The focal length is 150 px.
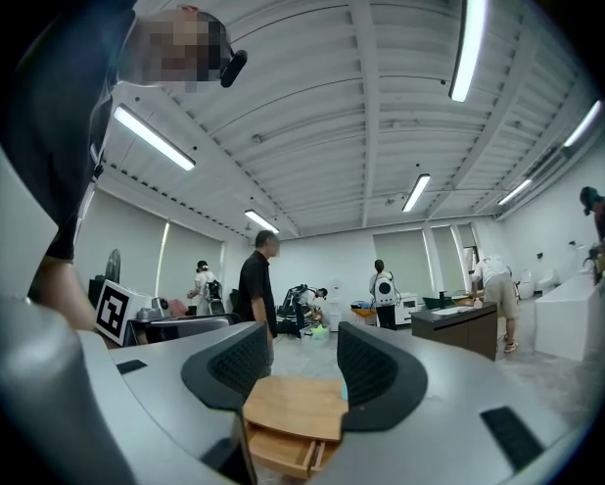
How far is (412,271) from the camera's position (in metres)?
3.357

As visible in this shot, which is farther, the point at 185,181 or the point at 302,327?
the point at 302,327

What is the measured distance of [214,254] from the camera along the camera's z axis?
3786mm

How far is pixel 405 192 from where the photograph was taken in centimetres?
265.3

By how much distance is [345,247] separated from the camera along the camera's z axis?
13.250 ft

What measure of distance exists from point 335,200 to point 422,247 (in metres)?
2.875

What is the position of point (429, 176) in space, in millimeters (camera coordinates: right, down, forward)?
(1918, -1022, 1740)

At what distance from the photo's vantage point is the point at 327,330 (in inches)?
108.45

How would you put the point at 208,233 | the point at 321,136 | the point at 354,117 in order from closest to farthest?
the point at 354,117, the point at 321,136, the point at 208,233

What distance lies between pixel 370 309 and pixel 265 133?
3786 mm

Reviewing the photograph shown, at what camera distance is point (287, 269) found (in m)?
4.325

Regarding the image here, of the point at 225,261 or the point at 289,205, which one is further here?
the point at 225,261

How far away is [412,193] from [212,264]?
485.5 centimetres

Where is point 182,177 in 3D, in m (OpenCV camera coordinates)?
(-2.041, -1.129, 2.013)

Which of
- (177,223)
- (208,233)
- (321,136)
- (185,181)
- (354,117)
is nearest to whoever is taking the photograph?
(354,117)

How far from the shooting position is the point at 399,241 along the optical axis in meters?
3.713

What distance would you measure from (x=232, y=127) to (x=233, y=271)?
374.3 centimetres

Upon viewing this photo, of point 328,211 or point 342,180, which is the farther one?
point 328,211

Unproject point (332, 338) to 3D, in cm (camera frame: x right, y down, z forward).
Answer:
(64.9, 207.3, 279.1)

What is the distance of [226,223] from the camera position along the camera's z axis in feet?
12.521

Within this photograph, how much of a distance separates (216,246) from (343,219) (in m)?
3.631

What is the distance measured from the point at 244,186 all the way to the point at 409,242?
14.081 feet

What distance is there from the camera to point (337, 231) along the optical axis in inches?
160.10
